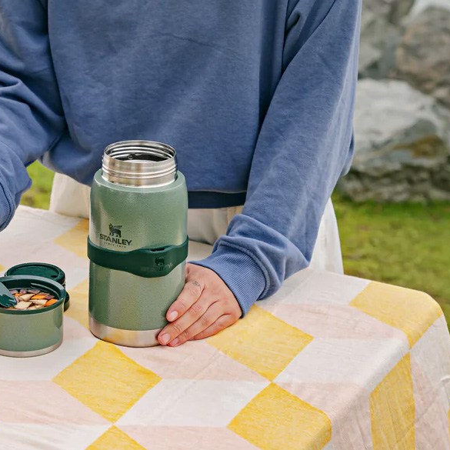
Determine whether the green food jar at [136, 241] is narrower than 0.04 m. Write 1 for yes and 0 for no.
0
How far does the green food jar at [136, 241] extend at its longest? A rough figure will do.
0.2 m
I need the length of the green handle strap. A rough figure will do.
0.1 m
